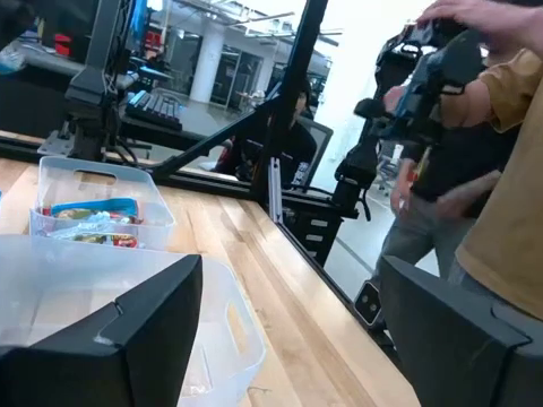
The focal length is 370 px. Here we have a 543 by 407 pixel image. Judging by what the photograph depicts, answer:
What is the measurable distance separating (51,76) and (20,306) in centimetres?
155.8

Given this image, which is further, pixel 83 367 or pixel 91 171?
pixel 91 171

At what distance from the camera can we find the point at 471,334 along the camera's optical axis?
6.7 centimetres

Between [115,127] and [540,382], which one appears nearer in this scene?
[540,382]

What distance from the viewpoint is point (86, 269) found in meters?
0.338

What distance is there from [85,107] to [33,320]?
43.8cm

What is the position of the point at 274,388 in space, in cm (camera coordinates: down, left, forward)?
(18.0, -0.2, 35.4)

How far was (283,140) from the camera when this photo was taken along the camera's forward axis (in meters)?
0.841

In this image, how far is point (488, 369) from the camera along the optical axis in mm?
63

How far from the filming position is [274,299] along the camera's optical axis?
50.2 cm

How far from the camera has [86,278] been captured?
34.1cm

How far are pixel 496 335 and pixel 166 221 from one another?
44.6 centimetres

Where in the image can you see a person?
(537, 192)

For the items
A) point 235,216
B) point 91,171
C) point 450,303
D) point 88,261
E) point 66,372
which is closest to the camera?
point 66,372

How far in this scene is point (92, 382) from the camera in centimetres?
4.6

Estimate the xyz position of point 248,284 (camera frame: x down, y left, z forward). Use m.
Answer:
(0.114, 0.033, 0.517)

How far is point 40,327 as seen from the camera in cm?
31.4

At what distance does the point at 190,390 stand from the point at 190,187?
0.563 meters
